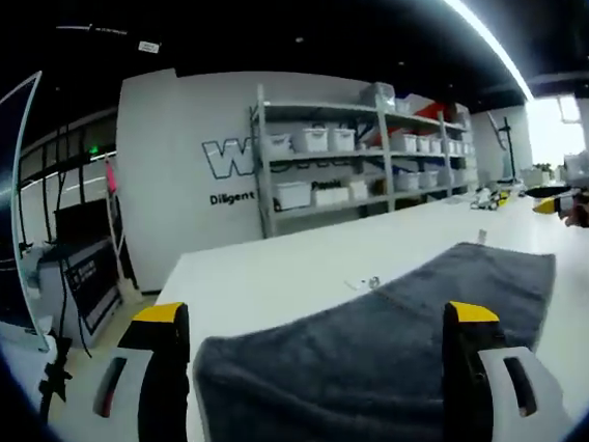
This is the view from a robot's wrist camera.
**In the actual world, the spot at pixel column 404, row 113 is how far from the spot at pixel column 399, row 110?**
0.09 m.

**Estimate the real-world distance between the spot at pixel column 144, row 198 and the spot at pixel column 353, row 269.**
2.44 m.

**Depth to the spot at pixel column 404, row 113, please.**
2.57 m.

